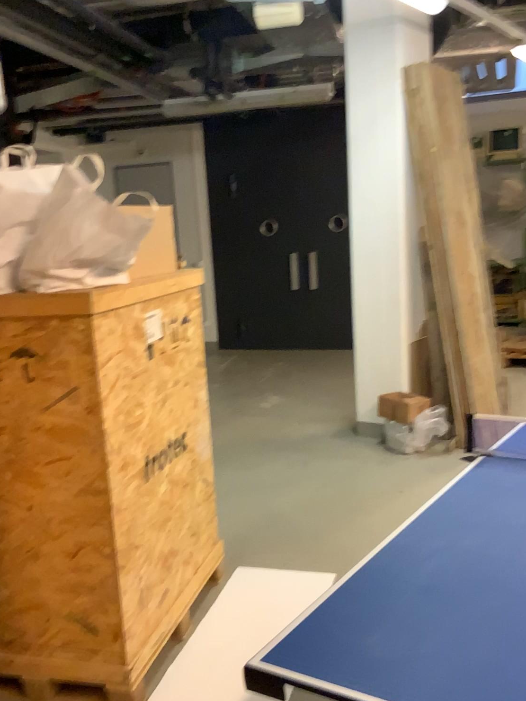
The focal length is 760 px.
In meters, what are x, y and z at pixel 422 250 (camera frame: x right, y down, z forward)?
(1.04, -0.65, 4.96)

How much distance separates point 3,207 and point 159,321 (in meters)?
0.76

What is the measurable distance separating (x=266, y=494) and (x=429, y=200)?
2.14 meters

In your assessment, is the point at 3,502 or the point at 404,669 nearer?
the point at 404,669

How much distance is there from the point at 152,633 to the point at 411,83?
375 centimetres

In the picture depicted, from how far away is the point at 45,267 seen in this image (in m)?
2.23

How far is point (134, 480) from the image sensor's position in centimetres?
256

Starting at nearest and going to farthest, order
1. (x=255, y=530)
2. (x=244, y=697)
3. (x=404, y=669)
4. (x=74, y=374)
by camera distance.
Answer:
1. (x=404, y=669)
2. (x=74, y=374)
3. (x=244, y=697)
4. (x=255, y=530)

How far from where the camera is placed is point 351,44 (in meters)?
5.02

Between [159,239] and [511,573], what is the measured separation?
5.76ft

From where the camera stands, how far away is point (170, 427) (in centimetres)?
289

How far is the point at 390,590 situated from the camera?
1626 mm

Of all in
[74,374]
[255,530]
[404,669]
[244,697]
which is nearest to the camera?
[404,669]

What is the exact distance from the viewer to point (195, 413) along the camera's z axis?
3105 mm

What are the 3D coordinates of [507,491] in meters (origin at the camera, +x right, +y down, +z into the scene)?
(0.70, 0.40, 2.16)

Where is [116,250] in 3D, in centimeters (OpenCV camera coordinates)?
(-43, -29, 224)

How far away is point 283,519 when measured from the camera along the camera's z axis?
13.2 ft

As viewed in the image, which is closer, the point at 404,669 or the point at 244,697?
the point at 404,669

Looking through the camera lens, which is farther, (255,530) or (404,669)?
(255,530)

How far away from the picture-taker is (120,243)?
224 centimetres

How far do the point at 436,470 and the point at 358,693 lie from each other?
11.2ft

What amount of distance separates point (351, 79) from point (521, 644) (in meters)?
4.33

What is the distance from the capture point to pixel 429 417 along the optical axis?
16.1 feet
